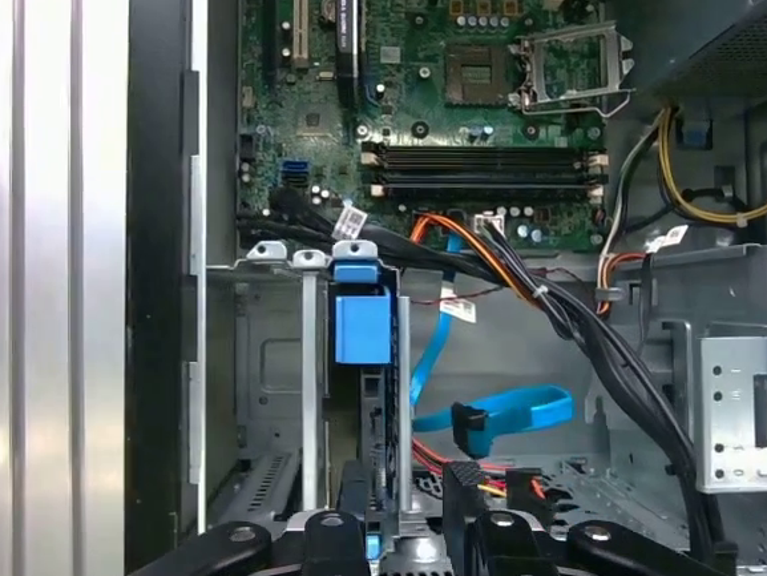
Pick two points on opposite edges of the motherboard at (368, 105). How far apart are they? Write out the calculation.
Real size ~ 22.1 cm
Endpoints: (241, 105), (577, 105)
Apparent size = 577 - 241 = 336 px
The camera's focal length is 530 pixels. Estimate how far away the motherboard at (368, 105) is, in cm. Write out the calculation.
Depth = focal length * real size / apparent size = 530 * 22.1 / 336 = 34.9 cm
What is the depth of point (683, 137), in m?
0.37
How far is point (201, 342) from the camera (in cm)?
19.4
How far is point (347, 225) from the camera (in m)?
0.28
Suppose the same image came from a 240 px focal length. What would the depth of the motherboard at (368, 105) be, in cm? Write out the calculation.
Depth = focal length * real size / apparent size = 240 * 22.1 / 336 = 15.8 cm
